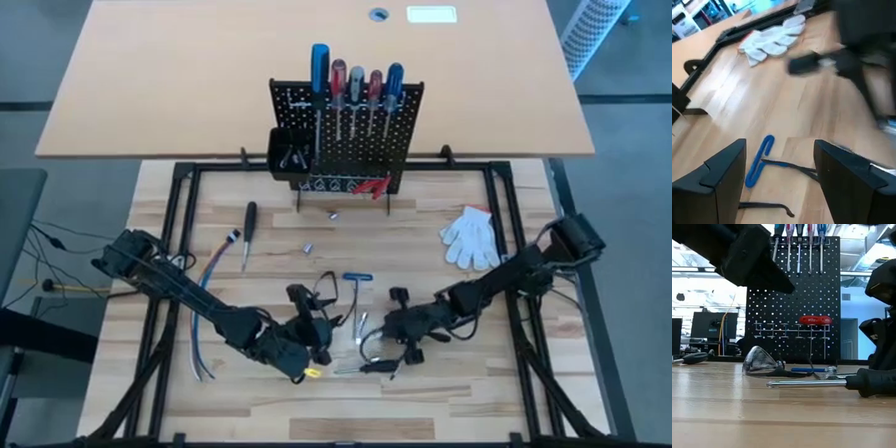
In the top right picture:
the blue-handled hex key at (760, 158) lateral side relative to the gripper: left
the blue-handled hex key at (760, 158) offset from fingertips along pointing direction: 14.5 centimeters
